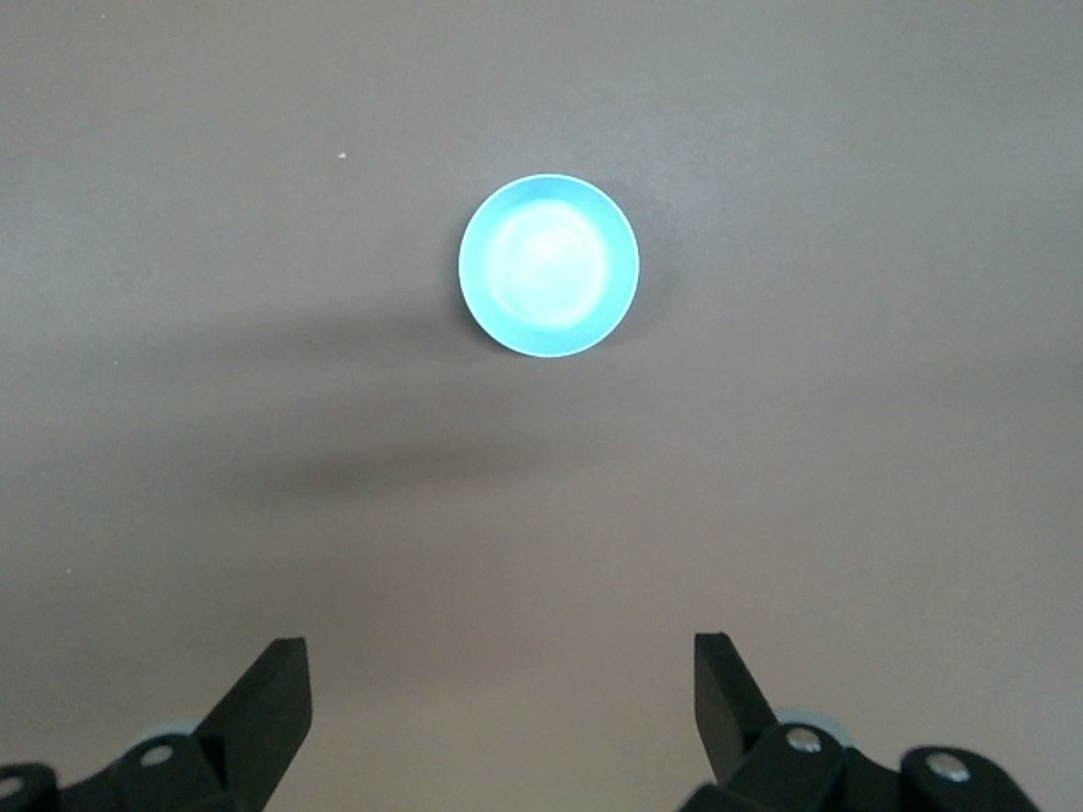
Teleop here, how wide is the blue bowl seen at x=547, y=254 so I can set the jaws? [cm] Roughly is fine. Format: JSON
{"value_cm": 12}
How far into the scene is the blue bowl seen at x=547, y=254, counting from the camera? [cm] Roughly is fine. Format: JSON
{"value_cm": 47}
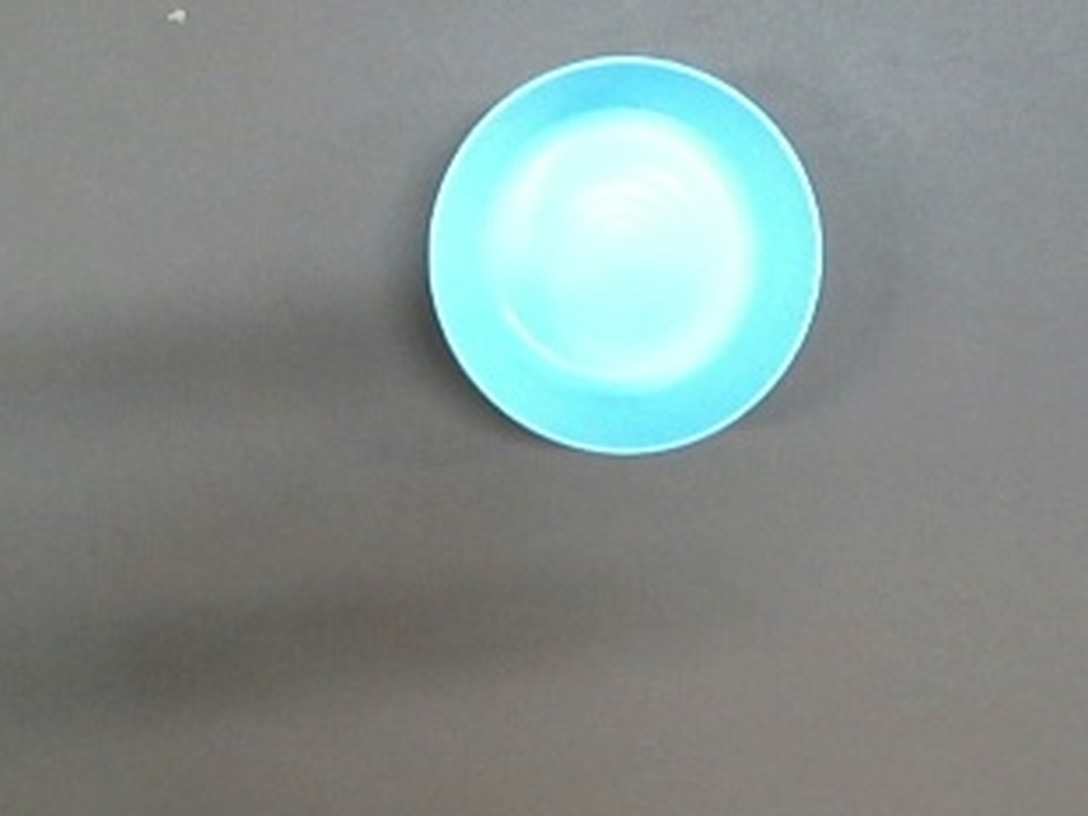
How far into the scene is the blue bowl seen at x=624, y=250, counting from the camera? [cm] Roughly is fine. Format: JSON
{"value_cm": 45}
